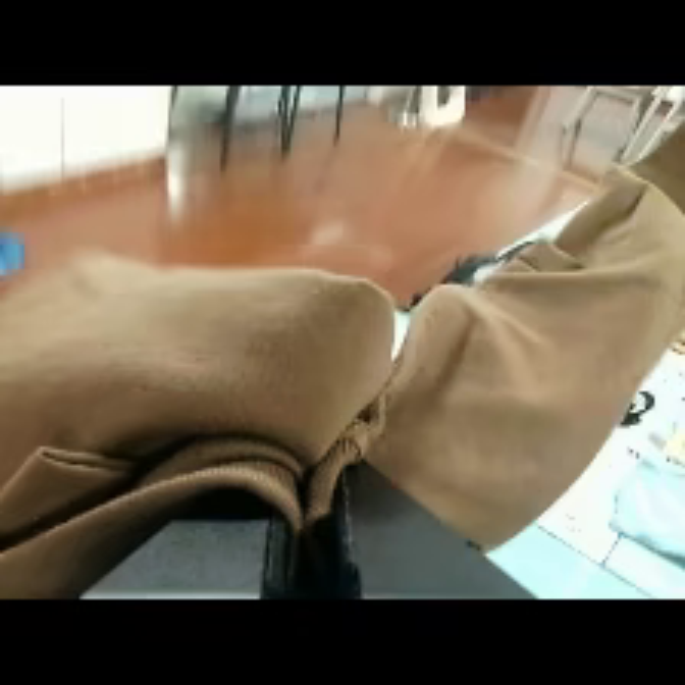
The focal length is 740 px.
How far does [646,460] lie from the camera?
1.150 m

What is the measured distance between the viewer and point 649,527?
1024mm

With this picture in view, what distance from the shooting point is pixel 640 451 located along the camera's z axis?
116.7 cm

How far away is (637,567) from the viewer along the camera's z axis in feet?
3.164

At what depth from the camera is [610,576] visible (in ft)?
3.094

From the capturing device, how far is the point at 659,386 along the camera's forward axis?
133.1 centimetres

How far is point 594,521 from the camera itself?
1022 millimetres

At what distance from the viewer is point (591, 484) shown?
3.552ft

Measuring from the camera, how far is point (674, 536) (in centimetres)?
101.7
